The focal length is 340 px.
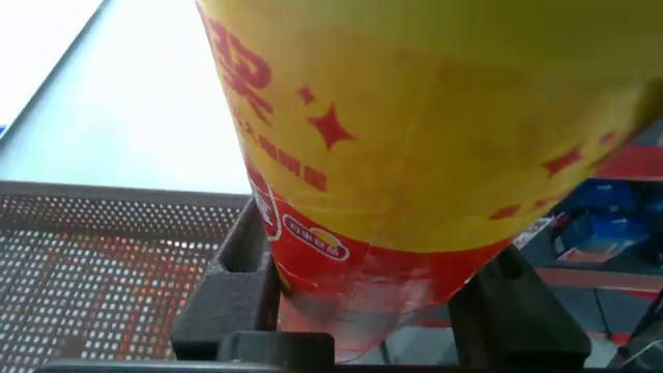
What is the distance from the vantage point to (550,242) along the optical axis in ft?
2.28

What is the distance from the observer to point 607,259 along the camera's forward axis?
64.8 cm

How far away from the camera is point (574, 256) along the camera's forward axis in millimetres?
663

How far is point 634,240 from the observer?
1.935 feet

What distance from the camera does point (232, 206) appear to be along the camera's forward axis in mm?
396

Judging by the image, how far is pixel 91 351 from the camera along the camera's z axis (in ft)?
1.26
